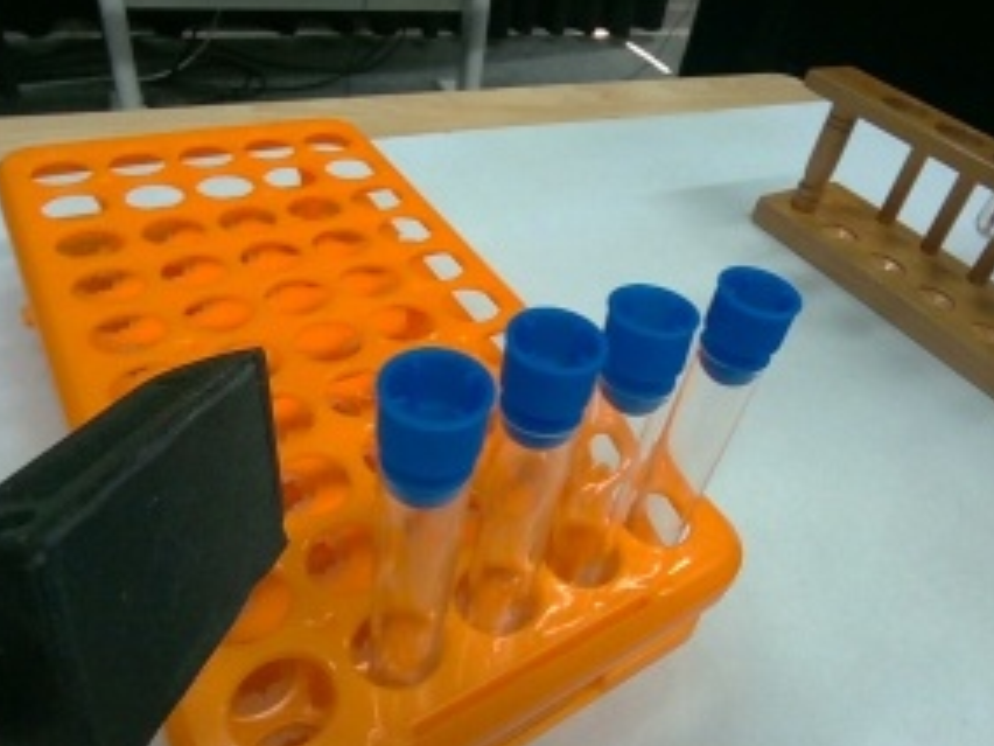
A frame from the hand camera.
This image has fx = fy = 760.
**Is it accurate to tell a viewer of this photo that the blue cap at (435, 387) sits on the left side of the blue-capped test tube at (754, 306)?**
Yes

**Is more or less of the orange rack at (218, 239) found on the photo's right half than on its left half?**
Less

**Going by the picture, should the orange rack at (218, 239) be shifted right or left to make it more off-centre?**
Left

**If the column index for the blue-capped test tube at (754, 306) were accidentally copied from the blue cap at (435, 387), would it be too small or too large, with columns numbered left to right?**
Too small

